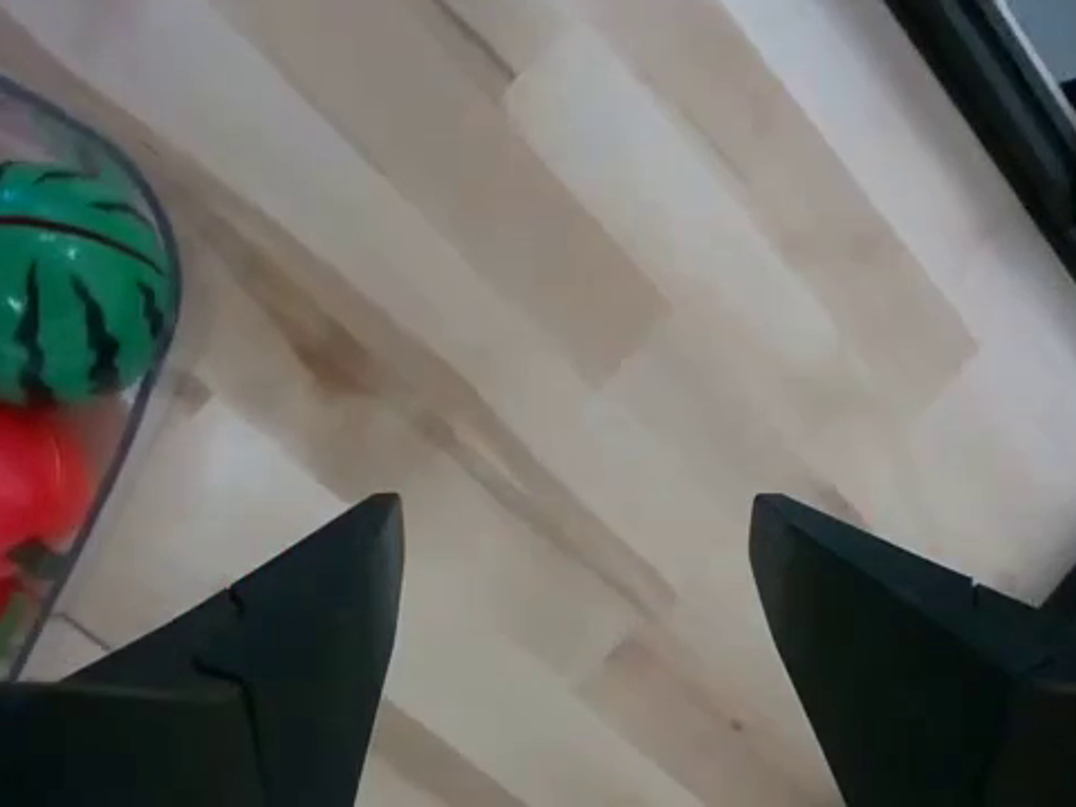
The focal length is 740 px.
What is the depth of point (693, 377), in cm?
27.7
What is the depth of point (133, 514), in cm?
23.7
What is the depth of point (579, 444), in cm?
27.0
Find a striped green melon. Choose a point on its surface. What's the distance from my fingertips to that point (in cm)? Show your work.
Where the fingertips would meet: at (598, 525), depth ≈ 10.9 cm
Striped green melon: at (30, 256), depth ≈ 16.8 cm
Ahead = object depth − fingertip depth = 16.8 − 10.9 = 5.9 cm
Right of the fingertips ≈ -12.6 cm
Down from the fingertips ≈ -5.2 cm
Straight-line distance = √(ahead² + right² + down²) = √(5.9² + (-12.6)² + (-5.2)²) = 14.9 cm
